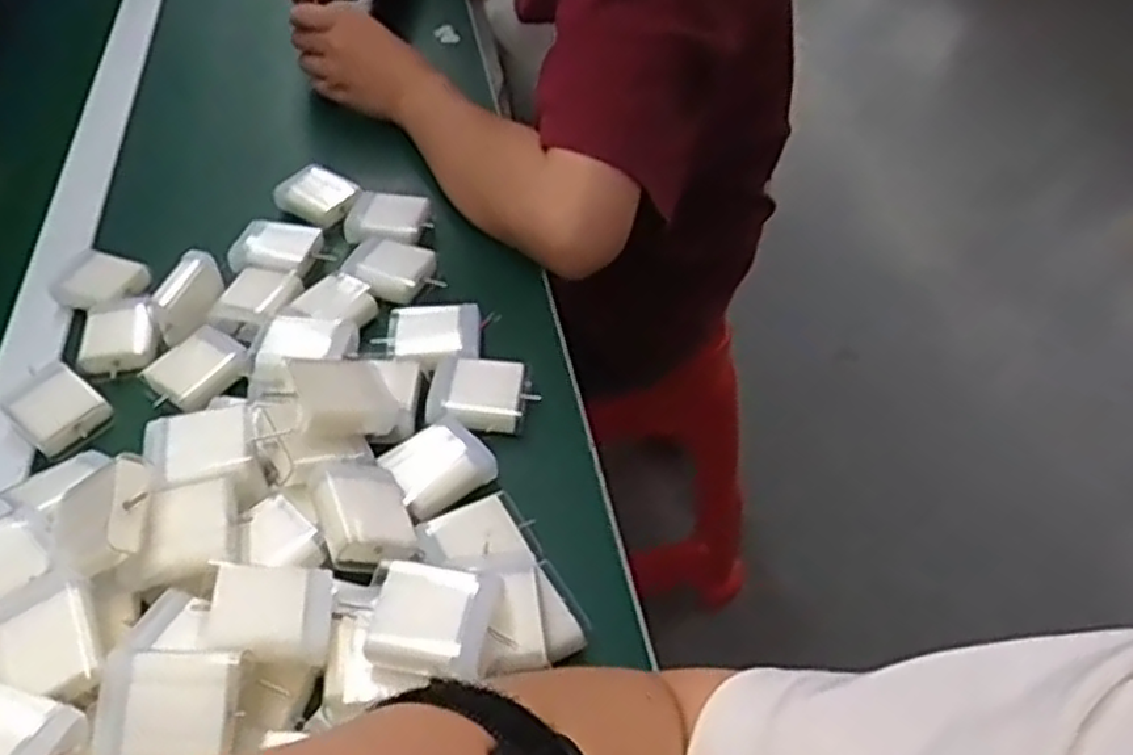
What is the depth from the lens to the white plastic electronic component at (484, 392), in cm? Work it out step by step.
Opposite edges: (443, 402), (524, 401)
Actual size across the line of sight ≈ 4.3 cm
Size in the image = √((524 - 443)² + (402 - 401)²) = 81 px
Focal length ≈ 920 px
Distance = focal length · actual size / size in the image = 920 · 4.3 / 81 = 48.8 cm
